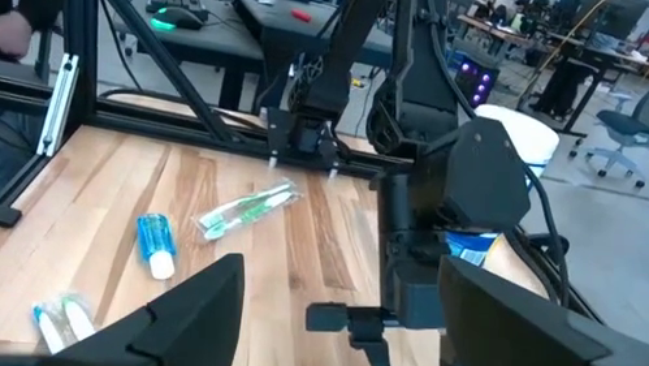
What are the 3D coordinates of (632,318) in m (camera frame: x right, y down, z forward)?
(1.636, 0.721, 2.300)

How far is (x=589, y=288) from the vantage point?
7.990 feet

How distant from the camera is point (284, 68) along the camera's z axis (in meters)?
1.063

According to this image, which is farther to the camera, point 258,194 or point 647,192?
point 647,192

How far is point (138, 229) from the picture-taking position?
46.6 centimetres

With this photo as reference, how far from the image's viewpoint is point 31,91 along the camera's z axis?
26.03 inches

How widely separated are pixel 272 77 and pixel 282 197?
53.1cm

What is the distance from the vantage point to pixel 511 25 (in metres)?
5.050

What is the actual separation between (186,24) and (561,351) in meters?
1.135

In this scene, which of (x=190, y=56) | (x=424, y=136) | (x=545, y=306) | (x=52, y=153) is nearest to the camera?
(x=545, y=306)

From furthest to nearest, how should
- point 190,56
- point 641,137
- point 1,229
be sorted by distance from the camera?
point 641,137 → point 190,56 → point 1,229

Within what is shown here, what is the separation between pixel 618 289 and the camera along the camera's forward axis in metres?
2.513

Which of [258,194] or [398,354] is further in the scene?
[258,194]

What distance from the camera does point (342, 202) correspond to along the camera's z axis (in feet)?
2.223

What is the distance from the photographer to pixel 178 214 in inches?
20.98

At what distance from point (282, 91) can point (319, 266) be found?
2.089 ft

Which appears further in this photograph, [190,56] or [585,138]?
[585,138]

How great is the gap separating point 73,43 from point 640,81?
19.107 ft

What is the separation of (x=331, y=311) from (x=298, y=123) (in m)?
0.439

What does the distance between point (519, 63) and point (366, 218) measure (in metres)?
5.295

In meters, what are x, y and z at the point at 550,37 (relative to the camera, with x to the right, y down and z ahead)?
(2.478, -1.597, 4.827)

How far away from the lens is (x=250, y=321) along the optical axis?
42.0 centimetres

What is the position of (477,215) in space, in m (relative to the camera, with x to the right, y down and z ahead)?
(0.099, 0.021, 0.280)
